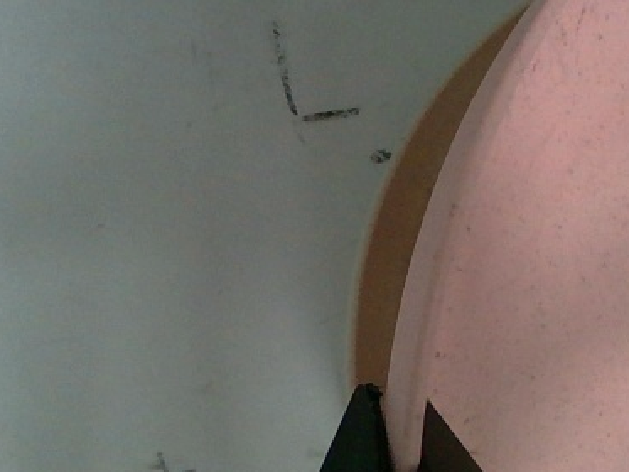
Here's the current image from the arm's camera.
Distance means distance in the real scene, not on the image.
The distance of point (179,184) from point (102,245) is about 26 millimeters.
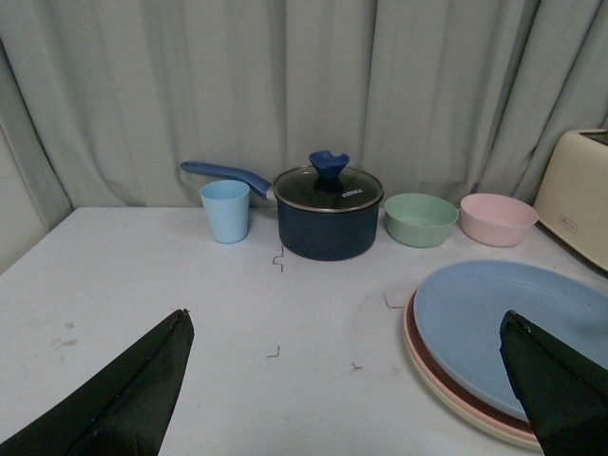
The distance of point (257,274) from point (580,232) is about 485 millimeters.
